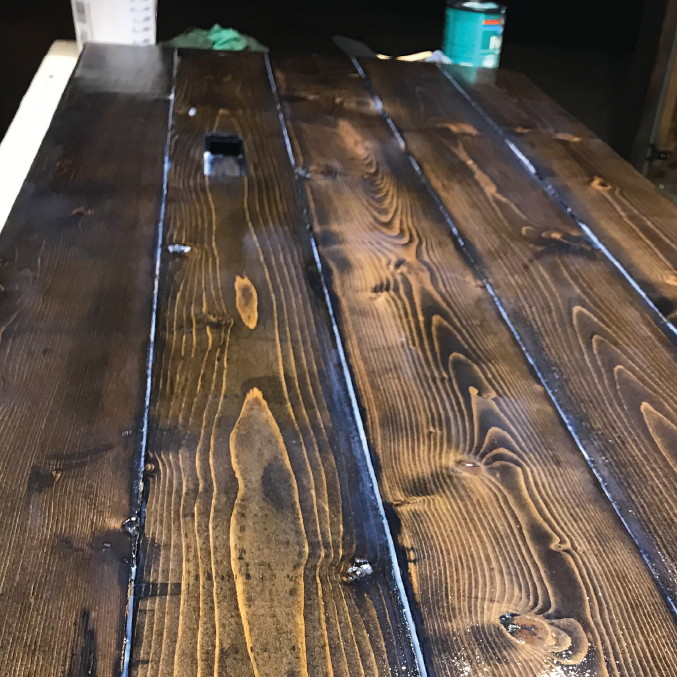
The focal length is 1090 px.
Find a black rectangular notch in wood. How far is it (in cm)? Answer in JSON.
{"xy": [224, 156], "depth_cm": 131.2}
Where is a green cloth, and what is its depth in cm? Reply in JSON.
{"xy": [217, 39], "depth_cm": 196.6}
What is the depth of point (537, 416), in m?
0.95
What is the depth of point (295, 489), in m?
0.89
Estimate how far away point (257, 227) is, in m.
1.15
